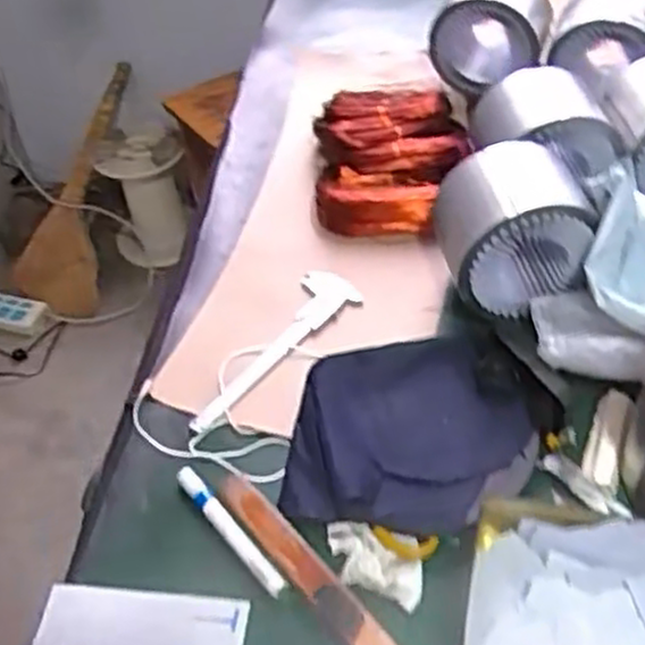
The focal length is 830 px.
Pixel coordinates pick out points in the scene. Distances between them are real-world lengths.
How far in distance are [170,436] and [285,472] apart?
0.13m

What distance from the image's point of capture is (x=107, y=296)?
203.2cm

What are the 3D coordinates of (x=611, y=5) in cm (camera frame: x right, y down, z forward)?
(39.8, -43.8, 106.2)

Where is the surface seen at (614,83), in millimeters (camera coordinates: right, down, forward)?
(356, -291, 948)

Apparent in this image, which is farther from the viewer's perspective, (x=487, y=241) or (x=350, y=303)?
(x=350, y=303)

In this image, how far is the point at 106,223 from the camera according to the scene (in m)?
2.07

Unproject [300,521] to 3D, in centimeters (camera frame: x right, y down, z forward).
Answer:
(-1.5, 16.2, 71.7)

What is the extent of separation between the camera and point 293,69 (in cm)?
120.6

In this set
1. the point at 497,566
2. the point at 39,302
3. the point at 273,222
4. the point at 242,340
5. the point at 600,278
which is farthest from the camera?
the point at 39,302

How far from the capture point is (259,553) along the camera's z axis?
71.1cm

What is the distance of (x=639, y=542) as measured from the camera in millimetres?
636

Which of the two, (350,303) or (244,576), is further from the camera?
(350,303)

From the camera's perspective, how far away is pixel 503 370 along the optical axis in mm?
786

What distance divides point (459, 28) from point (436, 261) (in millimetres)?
358

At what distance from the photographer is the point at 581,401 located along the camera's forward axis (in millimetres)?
785

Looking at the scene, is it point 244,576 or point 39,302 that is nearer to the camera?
point 244,576

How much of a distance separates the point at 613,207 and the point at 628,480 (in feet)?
0.84

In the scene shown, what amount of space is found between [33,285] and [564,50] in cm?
146.2

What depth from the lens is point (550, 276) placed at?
2.741 feet

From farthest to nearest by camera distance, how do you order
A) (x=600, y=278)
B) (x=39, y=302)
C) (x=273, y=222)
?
(x=39, y=302) → (x=273, y=222) → (x=600, y=278)

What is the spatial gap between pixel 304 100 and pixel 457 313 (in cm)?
44.0

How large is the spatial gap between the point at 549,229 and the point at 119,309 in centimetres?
142.1

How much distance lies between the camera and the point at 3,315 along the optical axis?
201.3cm
